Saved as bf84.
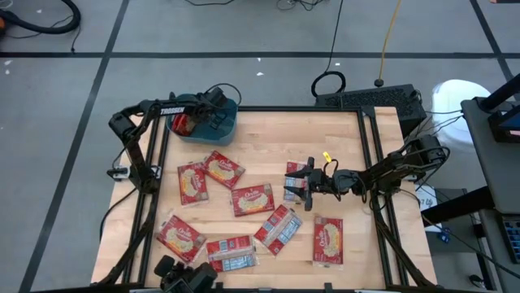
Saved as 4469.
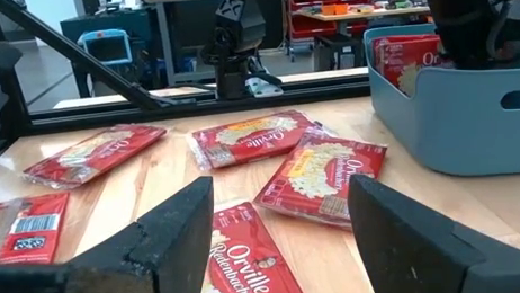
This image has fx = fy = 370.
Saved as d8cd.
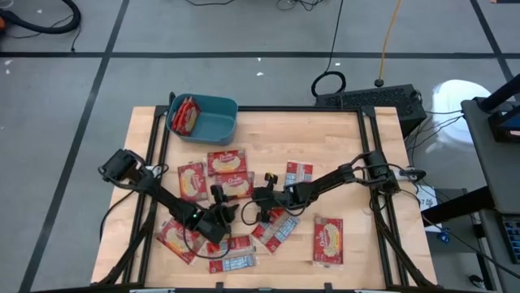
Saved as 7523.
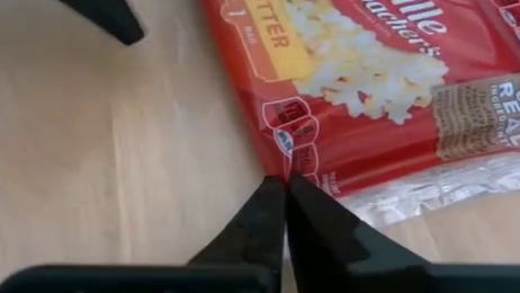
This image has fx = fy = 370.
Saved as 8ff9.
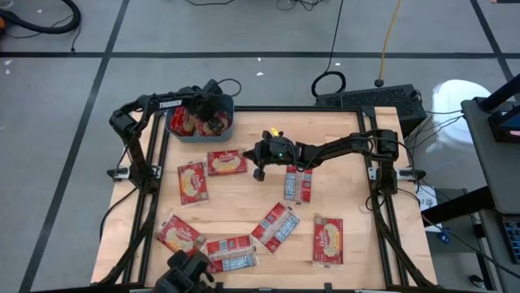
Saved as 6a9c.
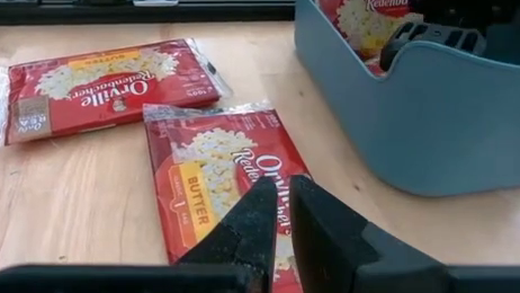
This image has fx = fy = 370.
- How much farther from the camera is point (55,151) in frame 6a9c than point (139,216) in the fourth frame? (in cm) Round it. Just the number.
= 15
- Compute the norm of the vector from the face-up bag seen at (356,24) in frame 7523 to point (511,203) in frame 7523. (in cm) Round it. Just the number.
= 8
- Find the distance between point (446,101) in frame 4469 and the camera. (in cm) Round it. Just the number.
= 35
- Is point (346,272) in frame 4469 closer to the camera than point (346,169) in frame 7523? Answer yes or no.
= No
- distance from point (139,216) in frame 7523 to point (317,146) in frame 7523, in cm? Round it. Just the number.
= 6
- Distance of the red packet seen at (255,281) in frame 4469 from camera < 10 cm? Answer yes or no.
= No
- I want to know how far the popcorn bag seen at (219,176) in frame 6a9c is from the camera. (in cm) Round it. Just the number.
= 23
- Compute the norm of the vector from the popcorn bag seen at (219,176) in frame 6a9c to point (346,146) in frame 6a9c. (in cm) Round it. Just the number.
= 11
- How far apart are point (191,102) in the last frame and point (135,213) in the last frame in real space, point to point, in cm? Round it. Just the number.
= 10
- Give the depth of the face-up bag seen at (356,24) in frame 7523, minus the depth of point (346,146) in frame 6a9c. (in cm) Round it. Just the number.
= -16
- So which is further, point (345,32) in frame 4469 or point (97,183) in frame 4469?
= point (345,32) in frame 4469
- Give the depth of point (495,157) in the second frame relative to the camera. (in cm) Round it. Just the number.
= 36
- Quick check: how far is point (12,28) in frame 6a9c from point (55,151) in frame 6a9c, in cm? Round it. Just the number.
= 20
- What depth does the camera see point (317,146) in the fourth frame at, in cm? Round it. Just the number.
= 11
